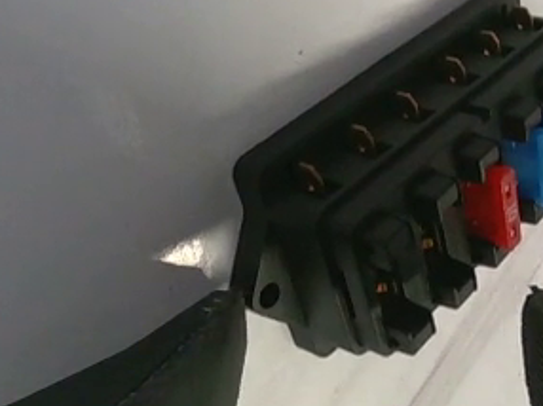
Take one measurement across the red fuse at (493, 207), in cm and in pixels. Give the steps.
Actual size ~ 1.1 cm
Edge pixels: (463, 210), (516, 206)
Size in the image = sqrt((516 - 463)**2 + (210 - 206)**2) = 53 px
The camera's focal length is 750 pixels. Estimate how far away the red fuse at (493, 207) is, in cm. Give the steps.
Depth = focal length * actual size / size in the image = 750 * 1.1 / 53 = 15.6 cm
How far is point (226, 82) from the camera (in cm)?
14.0
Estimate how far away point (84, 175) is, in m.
0.123
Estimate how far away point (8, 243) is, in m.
0.116
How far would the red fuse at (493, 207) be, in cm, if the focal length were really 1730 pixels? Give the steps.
Depth = focal length * actual size / size in the image = 1730 * 1.1 / 53 = 35.9 cm
